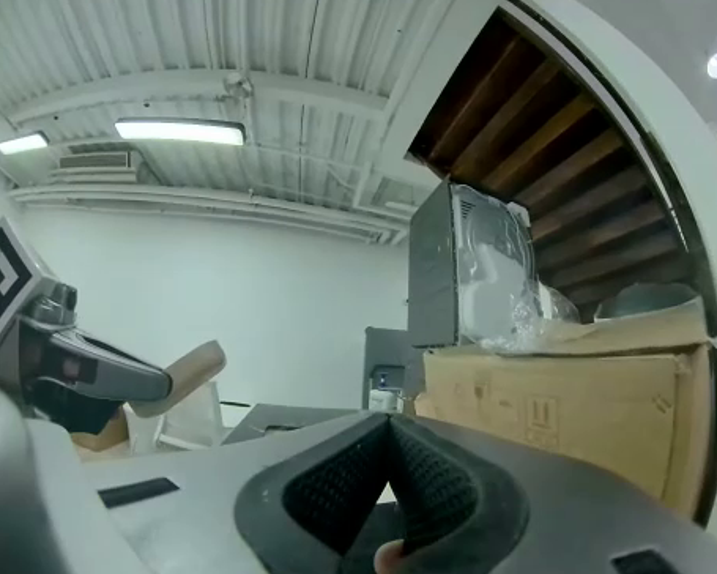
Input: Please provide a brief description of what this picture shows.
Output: The picture shows a wide-angle view past a dark gripper into a white-walled indoor space, with a large cardboard box, plastic wrapping and ceiling lights in view.
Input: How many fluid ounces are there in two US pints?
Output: There are 32 US fluid ounces in two US pints.
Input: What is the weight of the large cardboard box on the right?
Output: The photo cannot show that.
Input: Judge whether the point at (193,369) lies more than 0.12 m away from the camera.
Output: yep
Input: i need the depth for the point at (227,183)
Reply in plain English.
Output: In camera coordinates, the point at (227,183) has a depth of 2.62 m.
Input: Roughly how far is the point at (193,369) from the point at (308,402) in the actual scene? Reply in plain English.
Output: Straight-line distance, the point at (193,369) to the point at (308,402): 2.49 m.
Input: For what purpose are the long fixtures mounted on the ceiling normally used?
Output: Lighting the room.
